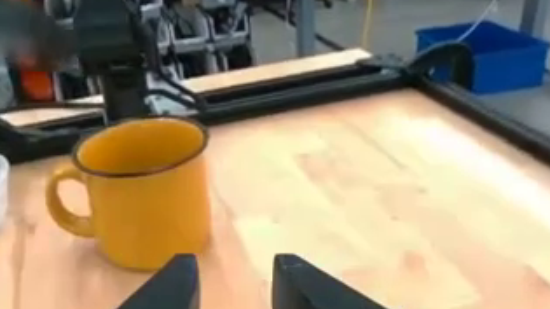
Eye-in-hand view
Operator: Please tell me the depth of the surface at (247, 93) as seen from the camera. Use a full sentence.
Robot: The surface at (247, 93) lies at roughly 0.743 m from the camera.
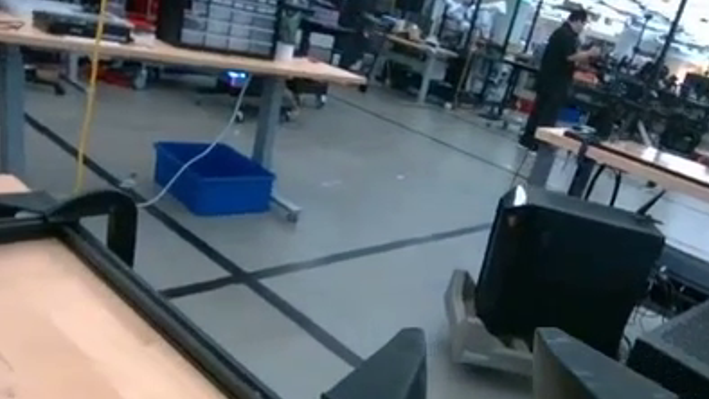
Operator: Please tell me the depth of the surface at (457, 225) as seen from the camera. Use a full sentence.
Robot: The surface at (457, 225) lies at roughly 3.522 m from the camera.
